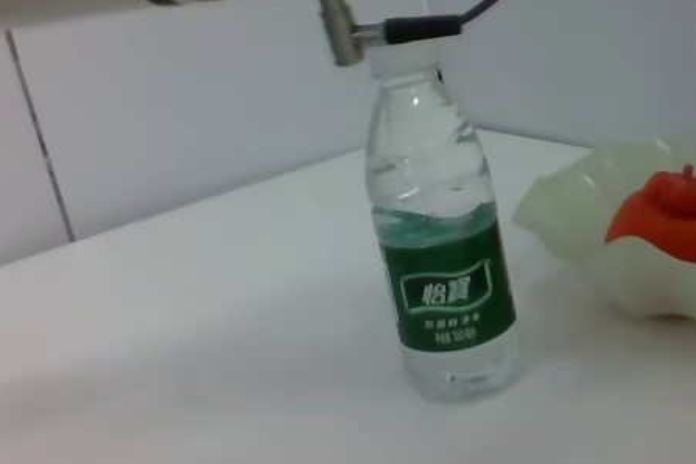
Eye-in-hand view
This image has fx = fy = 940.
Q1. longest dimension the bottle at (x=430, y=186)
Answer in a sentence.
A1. It's about 6.6 in long.

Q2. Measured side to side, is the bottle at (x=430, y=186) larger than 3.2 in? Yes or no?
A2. No

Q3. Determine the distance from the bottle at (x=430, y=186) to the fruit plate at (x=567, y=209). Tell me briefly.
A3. About 6.5 in apart.

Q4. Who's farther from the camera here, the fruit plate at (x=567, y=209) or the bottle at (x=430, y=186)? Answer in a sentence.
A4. My answer is the fruit plate.

